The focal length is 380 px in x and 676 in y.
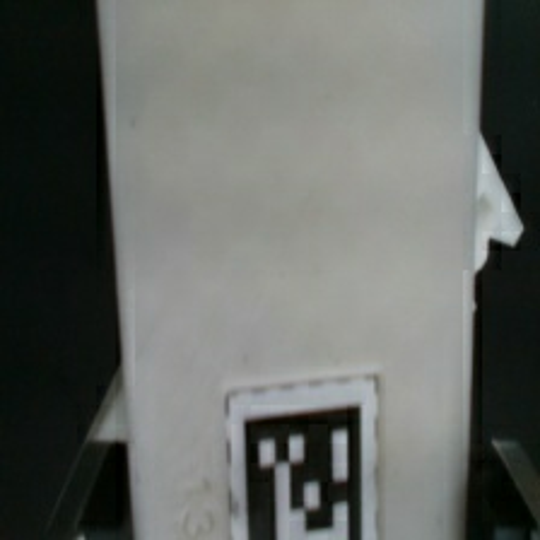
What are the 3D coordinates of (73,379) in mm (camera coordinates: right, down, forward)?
(-117, 37, 223)

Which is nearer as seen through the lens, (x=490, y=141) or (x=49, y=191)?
(x=49, y=191)

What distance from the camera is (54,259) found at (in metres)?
0.213

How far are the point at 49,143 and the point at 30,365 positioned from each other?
7.3cm

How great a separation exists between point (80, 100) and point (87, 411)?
0.101 m

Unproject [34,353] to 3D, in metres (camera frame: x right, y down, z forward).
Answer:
(-0.136, 0.028, 0.218)

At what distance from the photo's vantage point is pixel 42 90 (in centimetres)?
20.2

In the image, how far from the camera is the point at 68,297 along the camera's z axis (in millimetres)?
217

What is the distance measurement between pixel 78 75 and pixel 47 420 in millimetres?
113

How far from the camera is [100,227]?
0.704ft

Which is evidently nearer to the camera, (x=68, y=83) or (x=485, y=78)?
(x=68, y=83)

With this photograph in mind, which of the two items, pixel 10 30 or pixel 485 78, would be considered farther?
pixel 485 78

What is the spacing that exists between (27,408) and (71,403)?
24 millimetres

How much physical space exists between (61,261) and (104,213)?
29 millimetres

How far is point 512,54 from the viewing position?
0.784 ft

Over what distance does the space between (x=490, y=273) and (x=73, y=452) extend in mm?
271

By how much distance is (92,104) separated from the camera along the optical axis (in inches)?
8.12

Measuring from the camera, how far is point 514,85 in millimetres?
242

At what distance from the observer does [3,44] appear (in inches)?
7.72

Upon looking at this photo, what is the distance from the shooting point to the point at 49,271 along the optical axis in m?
0.214

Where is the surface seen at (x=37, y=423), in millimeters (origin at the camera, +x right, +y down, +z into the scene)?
(-138, 52, 222)
